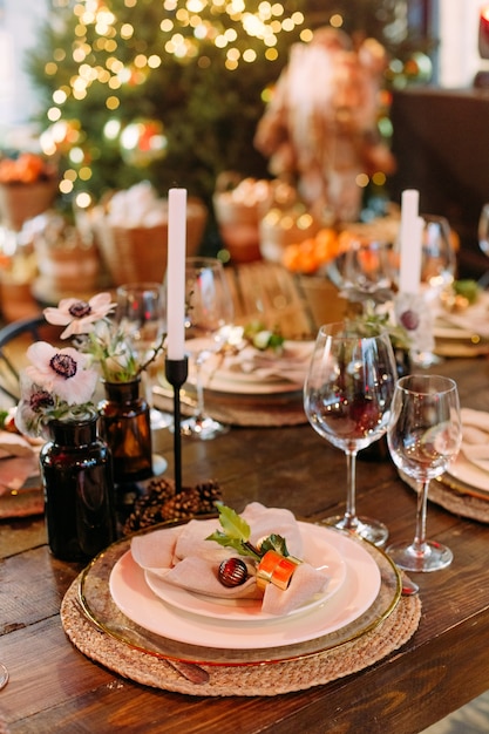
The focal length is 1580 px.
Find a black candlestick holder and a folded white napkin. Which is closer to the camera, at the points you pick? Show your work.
Black candlestick holder: pixel (176, 384), depth ≈ 185.3 cm
Folded white napkin: pixel (206, 558), depth ≈ 165.8 cm
Comparison: 165.8 < 185.3
Closer: folded white napkin
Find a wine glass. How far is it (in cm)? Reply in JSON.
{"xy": [351, 405], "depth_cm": 178.1}
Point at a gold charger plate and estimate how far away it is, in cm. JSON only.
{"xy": [224, 657], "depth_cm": 156.6}
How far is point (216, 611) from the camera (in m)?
1.61
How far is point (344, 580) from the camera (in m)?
1.66
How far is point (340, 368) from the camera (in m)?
1.78
